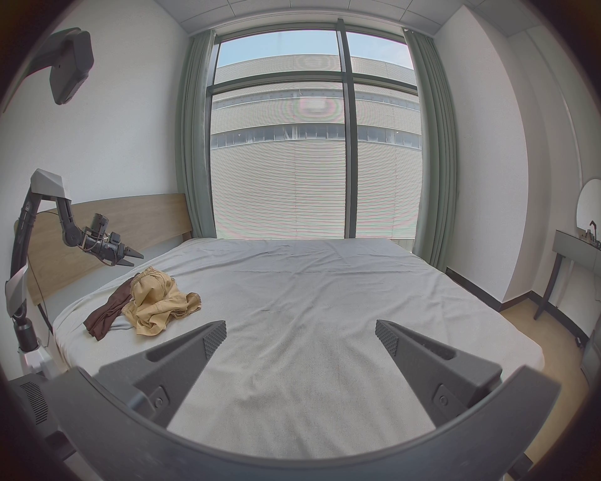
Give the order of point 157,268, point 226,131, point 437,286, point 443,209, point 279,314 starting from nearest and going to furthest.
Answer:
point 279,314
point 437,286
point 157,268
point 443,209
point 226,131

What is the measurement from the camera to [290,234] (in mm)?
1616

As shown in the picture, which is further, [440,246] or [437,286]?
[440,246]

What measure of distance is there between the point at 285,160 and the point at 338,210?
2.328ft

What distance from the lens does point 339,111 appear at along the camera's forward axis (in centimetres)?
132.0

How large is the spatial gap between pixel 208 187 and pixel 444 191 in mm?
2282

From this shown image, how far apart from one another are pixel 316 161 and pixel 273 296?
1.312 metres

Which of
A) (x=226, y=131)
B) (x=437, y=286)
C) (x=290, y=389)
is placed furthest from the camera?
(x=226, y=131)

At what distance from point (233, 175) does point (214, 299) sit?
1.306 metres

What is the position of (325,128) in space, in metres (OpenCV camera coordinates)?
(0.240, -1.082, 1.369)

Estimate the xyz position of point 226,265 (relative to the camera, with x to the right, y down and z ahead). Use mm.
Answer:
(-437, 147, 900)

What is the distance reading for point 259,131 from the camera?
4.532 ft

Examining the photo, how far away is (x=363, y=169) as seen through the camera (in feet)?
4.449

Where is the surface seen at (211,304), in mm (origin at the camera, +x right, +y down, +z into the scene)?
(-346, 249, 559)

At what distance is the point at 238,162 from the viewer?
1.458 metres

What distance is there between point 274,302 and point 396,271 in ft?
2.127

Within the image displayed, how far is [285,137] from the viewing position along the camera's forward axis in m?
1.396

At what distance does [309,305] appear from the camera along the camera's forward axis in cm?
56.5

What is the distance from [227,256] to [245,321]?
67.2 cm

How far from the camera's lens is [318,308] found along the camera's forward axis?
1.797 ft

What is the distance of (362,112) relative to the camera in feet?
4.028

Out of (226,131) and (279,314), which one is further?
(226,131)
